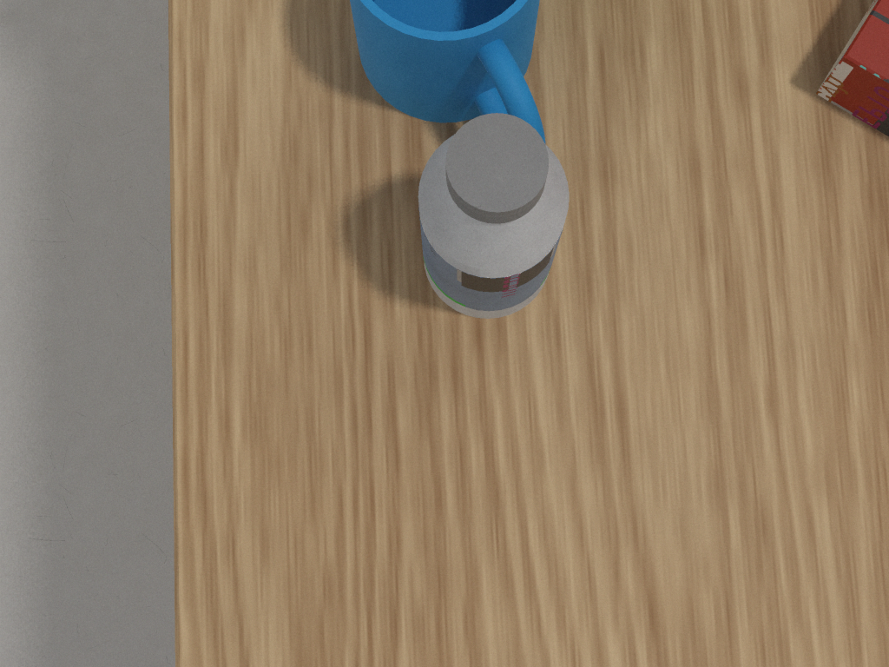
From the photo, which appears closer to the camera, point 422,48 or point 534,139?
point 534,139

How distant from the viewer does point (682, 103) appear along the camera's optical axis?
52.7 centimetres

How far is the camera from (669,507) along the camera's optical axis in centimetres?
50.0

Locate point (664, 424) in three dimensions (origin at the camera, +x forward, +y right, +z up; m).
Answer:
(0.505, 0.081, -0.033)

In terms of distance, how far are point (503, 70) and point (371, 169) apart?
0.286ft

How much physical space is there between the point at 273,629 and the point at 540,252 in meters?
0.171

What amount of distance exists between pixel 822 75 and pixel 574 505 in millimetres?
190

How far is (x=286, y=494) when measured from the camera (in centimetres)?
50.2

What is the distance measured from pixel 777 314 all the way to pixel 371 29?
0.599 ft

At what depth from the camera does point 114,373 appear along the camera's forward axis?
4.193 feet

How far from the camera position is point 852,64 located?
491mm

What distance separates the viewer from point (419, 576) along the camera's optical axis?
49.6 centimetres

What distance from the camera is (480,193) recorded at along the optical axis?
1.312 feet

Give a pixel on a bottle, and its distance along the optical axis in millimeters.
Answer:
(491,215), 403 millimeters

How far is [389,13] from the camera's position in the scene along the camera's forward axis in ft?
1.738

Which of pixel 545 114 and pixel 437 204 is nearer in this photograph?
pixel 437 204

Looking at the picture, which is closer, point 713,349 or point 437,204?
point 437,204

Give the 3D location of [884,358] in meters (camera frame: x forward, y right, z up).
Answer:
(0.509, 0.162, -0.009)
